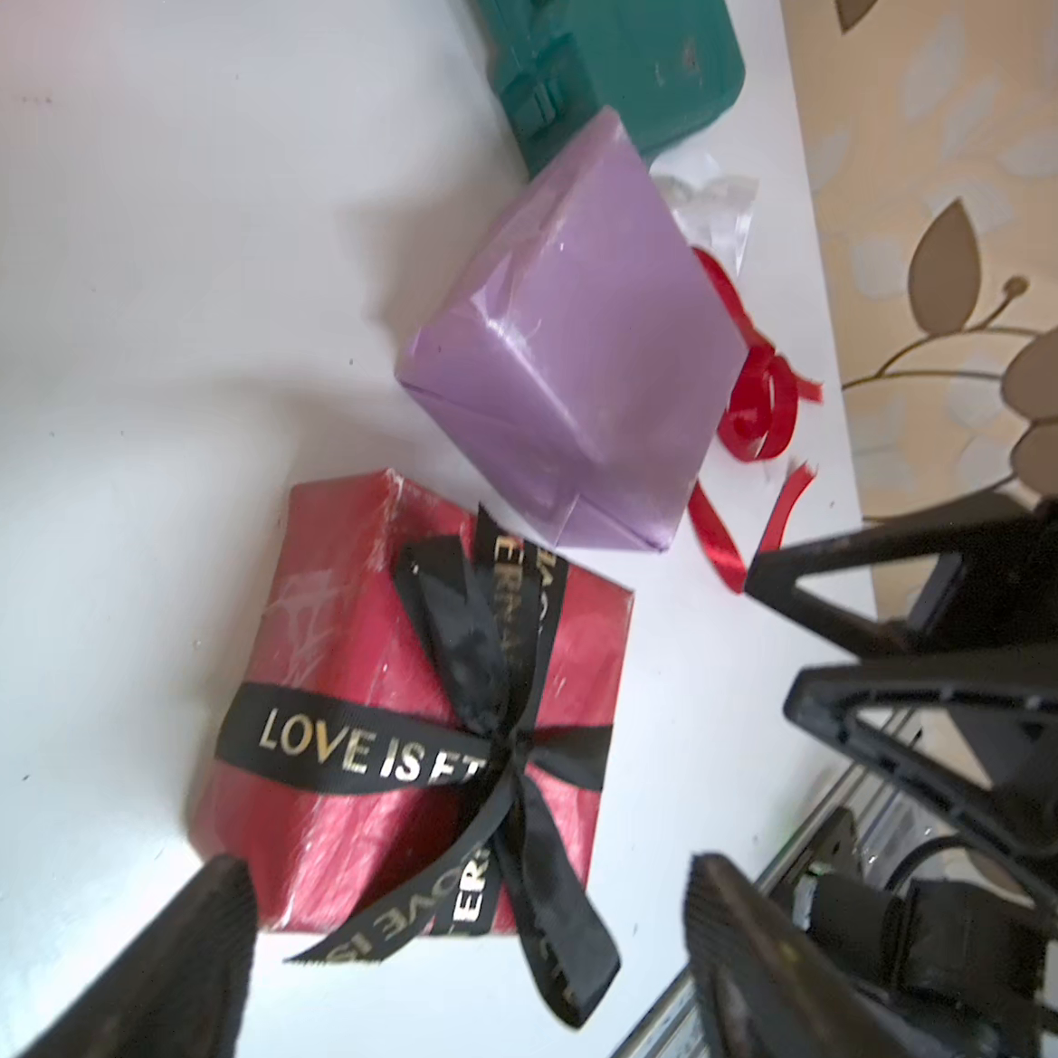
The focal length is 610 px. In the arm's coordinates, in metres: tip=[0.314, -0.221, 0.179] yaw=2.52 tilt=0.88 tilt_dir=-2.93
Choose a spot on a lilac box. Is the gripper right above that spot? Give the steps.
Lilac box: pixel (561, 357)
Going straight down, the gripper lands at: (220, 757)
Error right in the picture: about 0.109 m
Error up in the picture: about 0.138 m
Picture right, in the arm's axes = (cos(yaw), sin(yaw)) = (cos(2.52), sin(2.52)) = (-0.813, 0.582)
Picture up, in the arm's axes = (-sin(yaw), cos(yaw)) = (-0.582, -0.813)
Move = error right * picture right + error up * picture up = 0.109 * (-0.813, 0.582) + 0.138 * (-0.582, -0.813) = (-0.169, -0.049) m
Target = tip + move = (0.314, -0.221) + (-0.169, -0.049) = (0.145, -0.270) m
Distance to move = sqrt((-0.169)^2 + (-0.049)^2) = 0.176 m
Lined up (within 0.02 m)? 0.176 >= 0.02, so no
